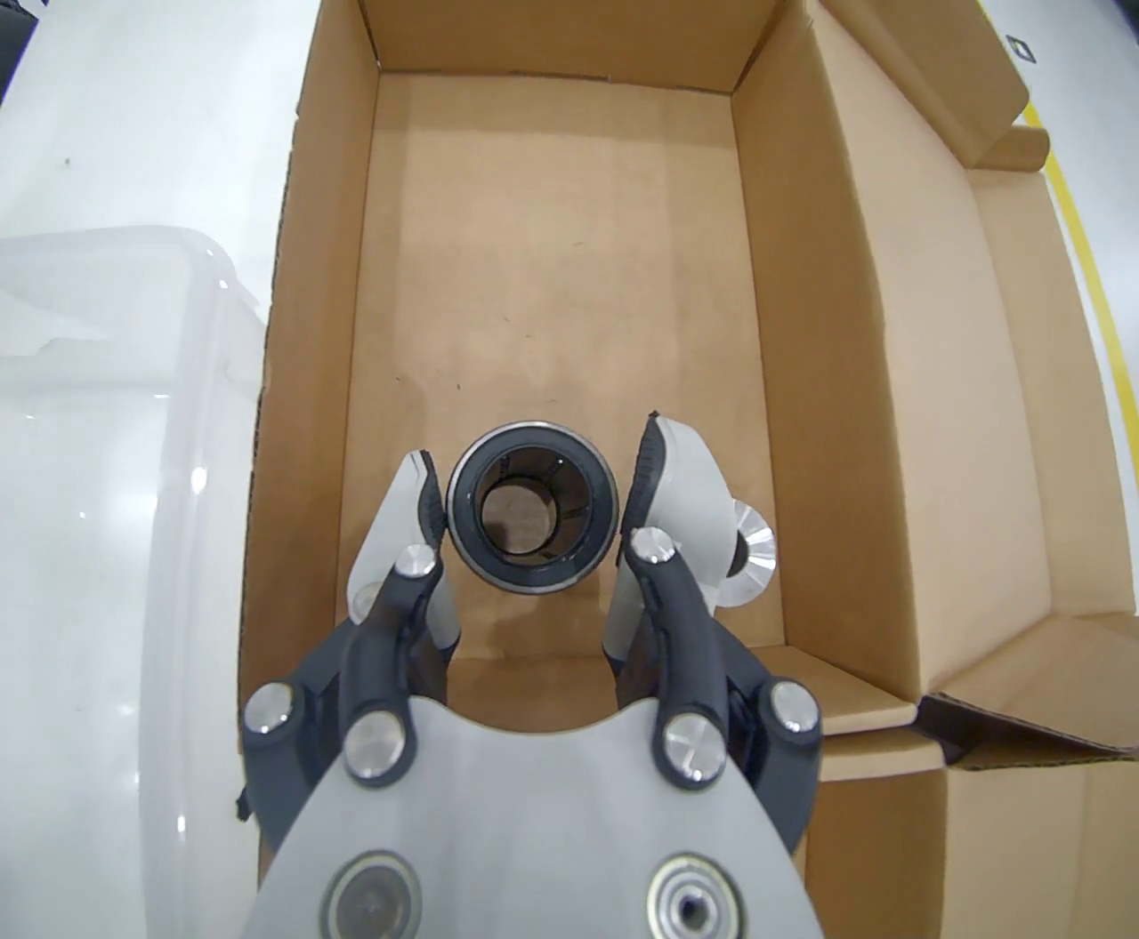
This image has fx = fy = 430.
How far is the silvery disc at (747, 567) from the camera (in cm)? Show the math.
True size ≈ 3.3 cm
Opposite edges: (741, 606), (758, 512)
Apparent size = √((758 - 741)² + (606 - 512)²) = 96 px
Depth = focal length · true size / apparent size = 430 · 3.3 / 96 = 14.8 cm
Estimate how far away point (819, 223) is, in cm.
17.8
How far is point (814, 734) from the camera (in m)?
0.064
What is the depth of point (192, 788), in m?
0.089
